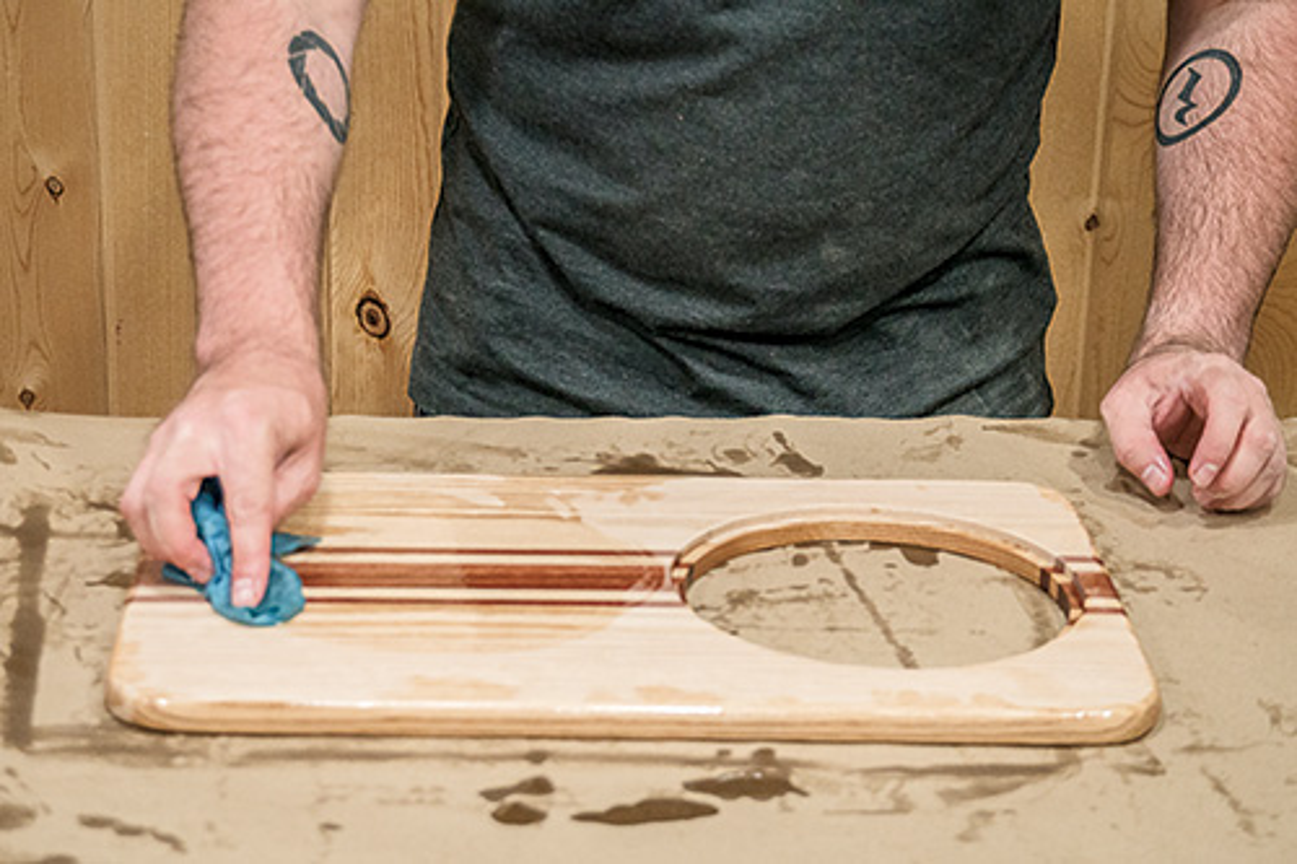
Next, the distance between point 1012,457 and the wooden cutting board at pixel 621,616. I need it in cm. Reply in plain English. Straight-line distance, point 1012,457 to the wooden cutting board at pixel 621,616: 40 cm.
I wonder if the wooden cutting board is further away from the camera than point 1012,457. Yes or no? no
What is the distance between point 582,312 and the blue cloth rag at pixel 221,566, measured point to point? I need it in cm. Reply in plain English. Between point 582,312 and the blue cloth rag at pixel 221,566, the distance is 53 cm.
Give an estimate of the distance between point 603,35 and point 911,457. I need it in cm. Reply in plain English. The distance from point 603,35 to point 911,457 is 37 cm.
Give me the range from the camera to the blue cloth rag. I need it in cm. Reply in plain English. In camera coordinates, the blue cloth rag has a depth of 120 cm.
